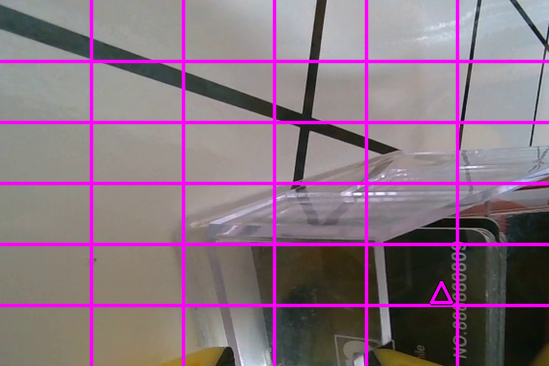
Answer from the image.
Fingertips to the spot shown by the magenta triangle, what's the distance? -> 38 millimetres
